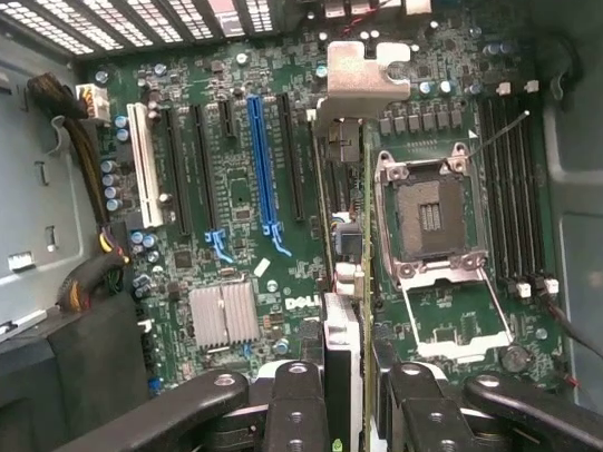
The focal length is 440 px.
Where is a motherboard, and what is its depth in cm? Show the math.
Pixel: (237, 208)
Opposite edges: (127, 229), (546, 181)
Size in pixels = sqrt((546 - 127)**2 + (229 - 181)**2) = 422 px
Real size ~ 30.7 cm
Depth = focal length * real size / size in pixels = 440 * 30.7 / 422 = 32.0 cm
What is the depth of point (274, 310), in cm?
32.0
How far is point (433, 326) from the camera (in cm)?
32.5
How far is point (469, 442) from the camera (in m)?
0.077
